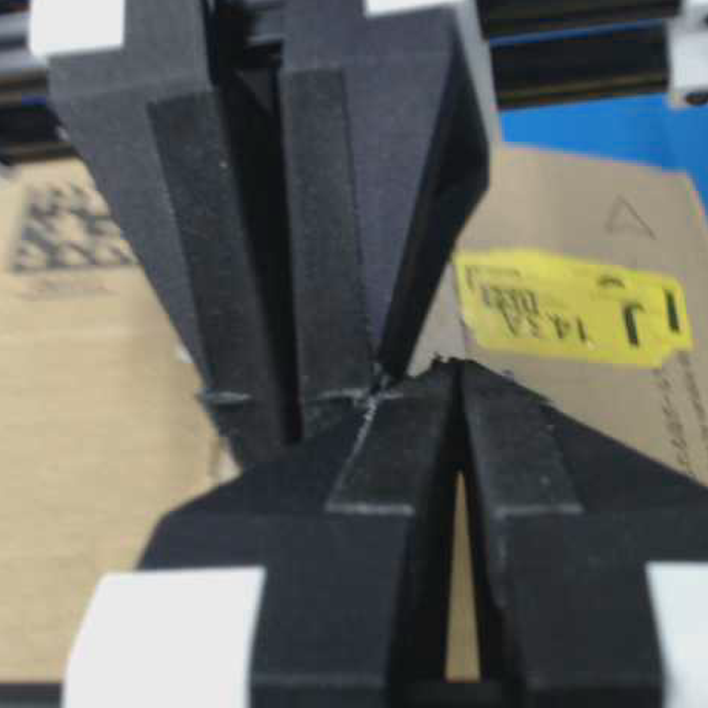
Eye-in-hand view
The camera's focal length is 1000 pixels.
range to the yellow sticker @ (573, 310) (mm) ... 245
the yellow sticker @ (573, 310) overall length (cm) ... 5.9
